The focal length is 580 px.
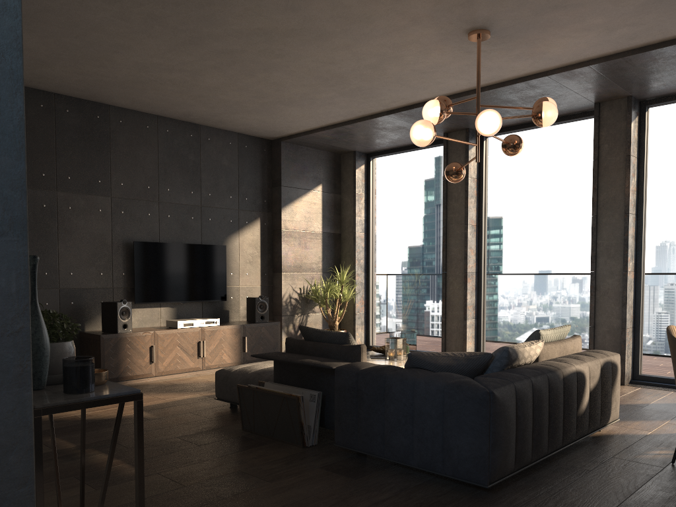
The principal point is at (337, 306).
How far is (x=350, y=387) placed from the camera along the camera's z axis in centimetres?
361

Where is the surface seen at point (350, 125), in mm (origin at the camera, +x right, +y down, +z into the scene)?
(159, -2236, 7194)

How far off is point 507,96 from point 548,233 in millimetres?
1778

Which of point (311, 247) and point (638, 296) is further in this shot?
point (311, 247)

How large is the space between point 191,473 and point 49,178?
4.10 metres

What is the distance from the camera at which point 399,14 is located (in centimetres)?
425

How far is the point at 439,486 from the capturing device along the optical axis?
3.20 m

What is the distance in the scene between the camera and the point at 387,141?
8.04 m

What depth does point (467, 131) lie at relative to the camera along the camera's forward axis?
7.32 m

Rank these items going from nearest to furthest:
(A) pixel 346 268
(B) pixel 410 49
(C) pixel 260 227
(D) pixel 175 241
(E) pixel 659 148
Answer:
(B) pixel 410 49 → (E) pixel 659 148 → (D) pixel 175 241 → (C) pixel 260 227 → (A) pixel 346 268

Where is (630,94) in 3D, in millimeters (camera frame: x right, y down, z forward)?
(2989, -2171, 5965)

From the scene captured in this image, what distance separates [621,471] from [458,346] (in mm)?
4156

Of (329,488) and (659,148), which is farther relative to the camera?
(659,148)

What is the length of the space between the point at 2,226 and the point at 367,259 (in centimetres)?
767

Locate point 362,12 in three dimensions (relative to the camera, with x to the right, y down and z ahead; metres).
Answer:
(0.17, -2.13, 4.21)

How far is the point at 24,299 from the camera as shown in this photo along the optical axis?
1370 mm

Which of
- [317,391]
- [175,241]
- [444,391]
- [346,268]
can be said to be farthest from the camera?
[346,268]

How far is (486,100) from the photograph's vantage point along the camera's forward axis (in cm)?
615

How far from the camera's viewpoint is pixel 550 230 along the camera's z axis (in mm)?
6944

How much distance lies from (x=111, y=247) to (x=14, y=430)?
18.3 ft

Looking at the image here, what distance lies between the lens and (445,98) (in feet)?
15.9

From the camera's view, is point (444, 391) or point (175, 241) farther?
point (175, 241)

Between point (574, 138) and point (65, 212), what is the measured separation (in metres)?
5.71
